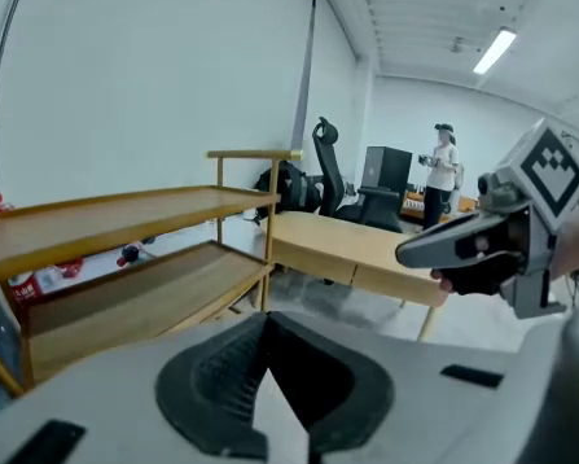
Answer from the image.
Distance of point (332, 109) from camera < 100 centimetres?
no
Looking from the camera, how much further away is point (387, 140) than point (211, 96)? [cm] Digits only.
270
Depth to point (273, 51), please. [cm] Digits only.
93
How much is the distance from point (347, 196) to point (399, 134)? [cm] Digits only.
197
